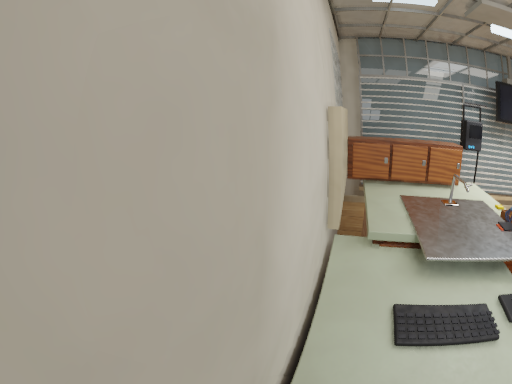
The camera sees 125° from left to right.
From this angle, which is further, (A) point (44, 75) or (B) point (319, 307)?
(B) point (319, 307)

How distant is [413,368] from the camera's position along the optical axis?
0.60m

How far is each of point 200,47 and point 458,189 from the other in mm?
2942

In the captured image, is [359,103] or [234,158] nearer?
[234,158]

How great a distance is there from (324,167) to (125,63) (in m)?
1.21

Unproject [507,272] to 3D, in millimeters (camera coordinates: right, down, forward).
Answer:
(1700, 544, 845)

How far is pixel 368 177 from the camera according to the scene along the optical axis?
2394 mm

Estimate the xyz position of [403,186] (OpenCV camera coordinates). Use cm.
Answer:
(162.1, -6.0, 222.1)

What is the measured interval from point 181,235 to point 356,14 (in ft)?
11.77

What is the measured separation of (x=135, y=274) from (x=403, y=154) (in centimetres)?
264.5

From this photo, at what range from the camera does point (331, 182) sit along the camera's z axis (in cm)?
141.9

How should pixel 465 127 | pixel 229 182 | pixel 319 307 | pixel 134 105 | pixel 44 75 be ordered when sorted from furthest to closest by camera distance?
1. pixel 465 127
2. pixel 319 307
3. pixel 229 182
4. pixel 134 105
5. pixel 44 75

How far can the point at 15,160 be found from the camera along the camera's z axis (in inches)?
3.08

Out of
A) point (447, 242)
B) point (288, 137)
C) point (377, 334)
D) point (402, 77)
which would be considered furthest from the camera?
point (402, 77)

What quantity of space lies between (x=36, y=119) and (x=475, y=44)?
517.3cm

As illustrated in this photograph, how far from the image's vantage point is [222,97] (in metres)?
0.27

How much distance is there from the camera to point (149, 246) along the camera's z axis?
18.2 centimetres

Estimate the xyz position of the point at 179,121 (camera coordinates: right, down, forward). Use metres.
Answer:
(-0.073, -0.067, 0.207)

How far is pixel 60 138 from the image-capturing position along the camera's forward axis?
105 millimetres

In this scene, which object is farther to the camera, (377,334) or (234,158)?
(377,334)

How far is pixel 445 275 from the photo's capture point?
105.0 cm

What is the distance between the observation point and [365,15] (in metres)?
2.35

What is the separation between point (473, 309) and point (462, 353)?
0.29 meters
